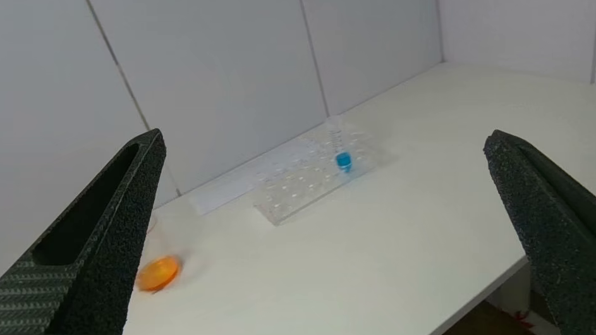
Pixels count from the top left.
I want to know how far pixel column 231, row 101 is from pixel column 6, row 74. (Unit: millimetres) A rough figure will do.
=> About 394 mm
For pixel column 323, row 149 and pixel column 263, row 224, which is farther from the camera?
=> Pixel column 323, row 149
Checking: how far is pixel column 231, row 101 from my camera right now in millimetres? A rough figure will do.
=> About 856 mm
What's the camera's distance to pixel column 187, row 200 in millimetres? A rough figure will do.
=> About 829 mm
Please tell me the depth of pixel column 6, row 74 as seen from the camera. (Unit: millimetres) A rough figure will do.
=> About 638 mm
